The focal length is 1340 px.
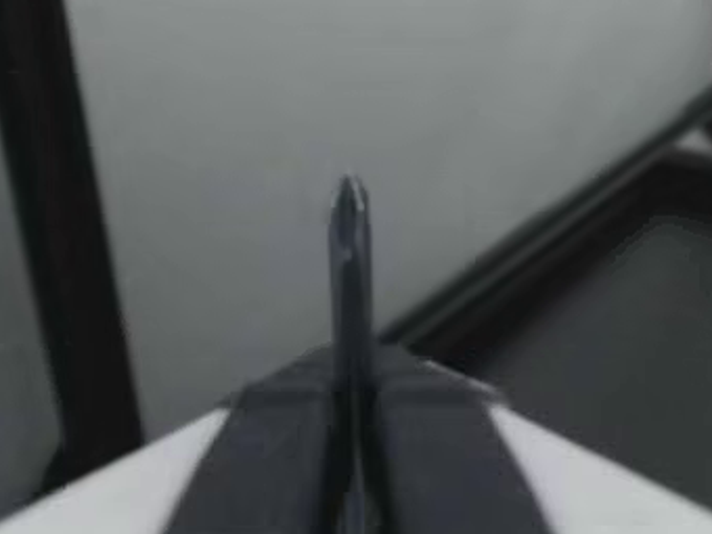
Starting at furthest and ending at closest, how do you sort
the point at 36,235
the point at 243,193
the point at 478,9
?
the point at 478,9
the point at 243,193
the point at 36,235

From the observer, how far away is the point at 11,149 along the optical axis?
1.355ft

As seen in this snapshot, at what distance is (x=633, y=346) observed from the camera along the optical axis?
59.1 cm

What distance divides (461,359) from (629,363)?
73 millimetres

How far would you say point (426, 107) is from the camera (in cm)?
59.9

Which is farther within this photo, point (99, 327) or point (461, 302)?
point (461, 302)

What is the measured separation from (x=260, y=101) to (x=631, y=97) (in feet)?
1.03

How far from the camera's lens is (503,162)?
2.177ft

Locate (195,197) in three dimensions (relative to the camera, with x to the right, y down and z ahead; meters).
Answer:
(-0.059, -0.025, 0.495)

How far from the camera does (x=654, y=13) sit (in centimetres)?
75.5

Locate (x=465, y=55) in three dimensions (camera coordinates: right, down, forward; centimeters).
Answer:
(5.0, -9.6, 61.3)

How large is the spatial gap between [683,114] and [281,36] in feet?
1.24

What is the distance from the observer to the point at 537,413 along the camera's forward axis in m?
0.55

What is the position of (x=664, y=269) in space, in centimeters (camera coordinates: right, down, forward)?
(15.2, 0.1, 65.9)

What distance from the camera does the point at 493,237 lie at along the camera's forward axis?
26.52 inches

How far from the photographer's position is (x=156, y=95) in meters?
0.47

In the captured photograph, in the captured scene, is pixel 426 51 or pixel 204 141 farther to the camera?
pixel 426 51

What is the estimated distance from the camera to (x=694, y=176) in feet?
2.42

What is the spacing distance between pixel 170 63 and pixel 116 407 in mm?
121

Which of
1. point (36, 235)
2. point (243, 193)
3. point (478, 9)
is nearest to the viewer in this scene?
point (36, 235)

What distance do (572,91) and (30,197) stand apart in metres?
0.36

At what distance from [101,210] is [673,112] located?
46.5 cm

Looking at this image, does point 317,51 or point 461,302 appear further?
point 461,302
